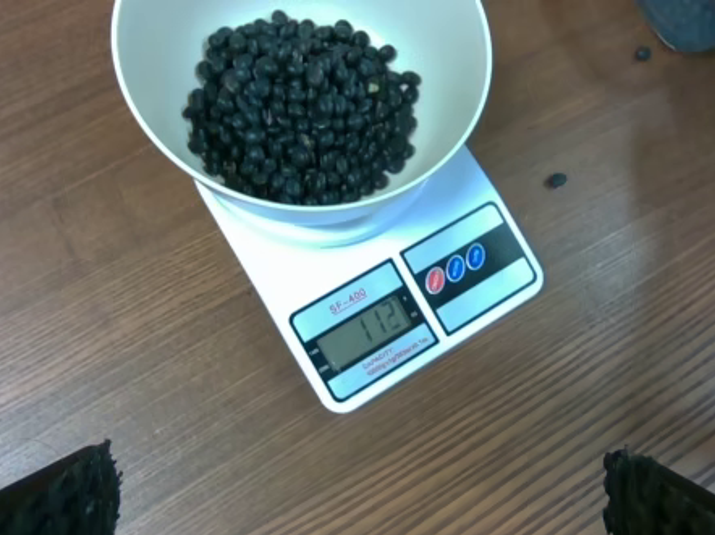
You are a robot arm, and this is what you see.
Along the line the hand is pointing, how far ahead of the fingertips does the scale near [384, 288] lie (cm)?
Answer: It's 19.6 cm.
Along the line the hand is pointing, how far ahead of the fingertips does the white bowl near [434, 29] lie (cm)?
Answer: It's 23.9 cm.
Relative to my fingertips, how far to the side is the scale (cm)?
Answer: Approximately 0.6 cm to the right.
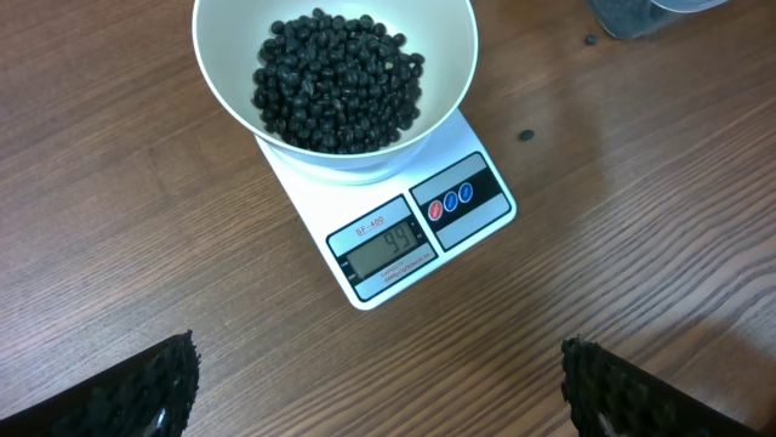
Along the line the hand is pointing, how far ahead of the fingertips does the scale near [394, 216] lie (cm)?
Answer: It's 19.6 cm.
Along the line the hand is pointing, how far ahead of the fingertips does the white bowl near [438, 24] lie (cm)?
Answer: It's 23.5 cm.
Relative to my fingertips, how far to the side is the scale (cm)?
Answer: Approximately 0.4 cm to the right.
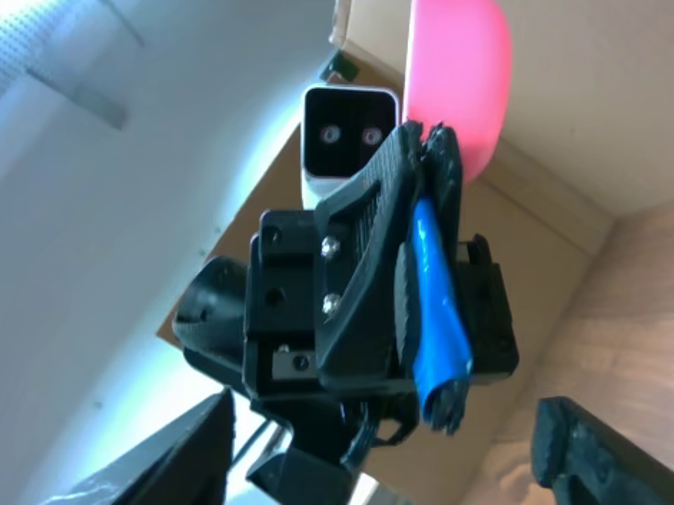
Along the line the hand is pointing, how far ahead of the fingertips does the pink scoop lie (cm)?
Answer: It's 8.2 cm.
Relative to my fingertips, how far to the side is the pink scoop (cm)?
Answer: Approximately 2.0 cm to the right.
